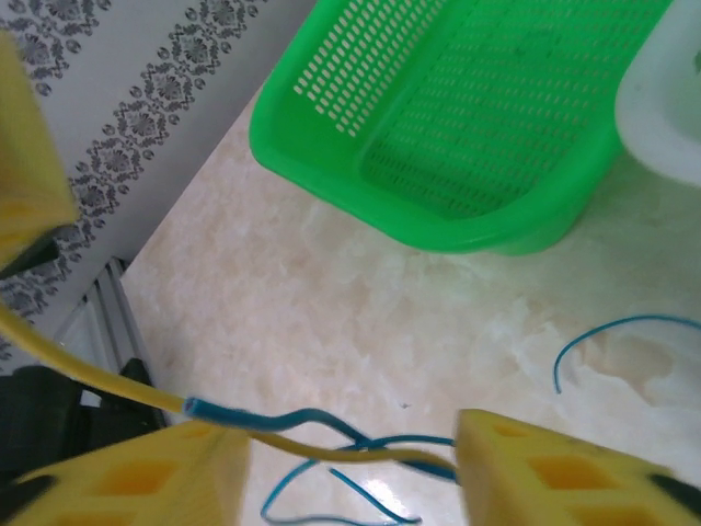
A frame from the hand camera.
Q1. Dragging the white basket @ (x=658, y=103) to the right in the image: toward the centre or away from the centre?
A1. Away from the centre

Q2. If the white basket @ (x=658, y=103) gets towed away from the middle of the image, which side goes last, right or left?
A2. Left

